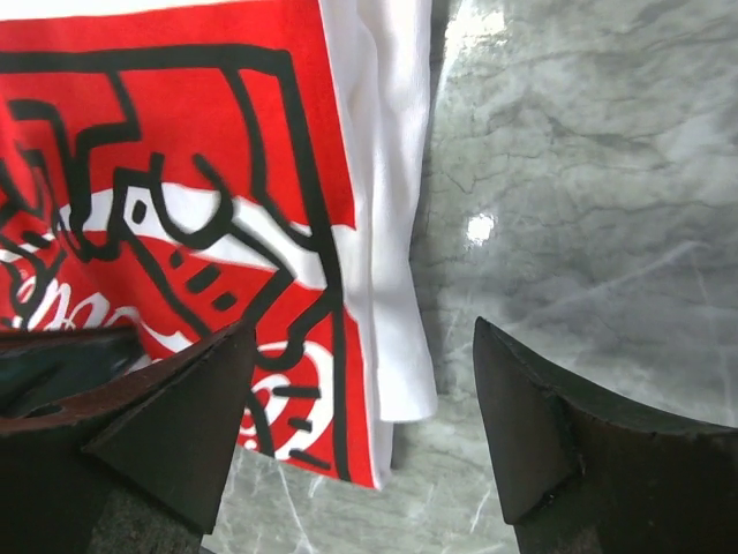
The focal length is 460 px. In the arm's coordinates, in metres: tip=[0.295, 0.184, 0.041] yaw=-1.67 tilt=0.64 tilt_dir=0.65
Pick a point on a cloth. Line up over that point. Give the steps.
Cloth: pixel (211, 158)
Where the gripper would land: (383, 310)
Gap right in the picture ≈ -0.062 m
Gap up in the picture ≈ 0.050 m
Picture right, in the arm's axes = (cos(yaw), sin(yaw)) = (cos(-1.67), sin(-1.67)) = (-0.099, -0.995)
Picture up, in the arm's axes = (-sin(yaw), cos(yaw)) = (0.995, -0.099)
Move = gap right × picture right + gap up × picture up = -0.062 × (-0.099, -0.995) + 0.050 × (0.995, -0.099) = (0.056, 0.057) m
New position = tip + move = (0.295, 0.184) + (0.056, 0.057) = (0.351, 0.241) m
Distance to move = √(0.056² + 0.057²) = 0.080 m
Lined up before moving (within 0.02 m)? 0.080 ≥ 0.02, so no
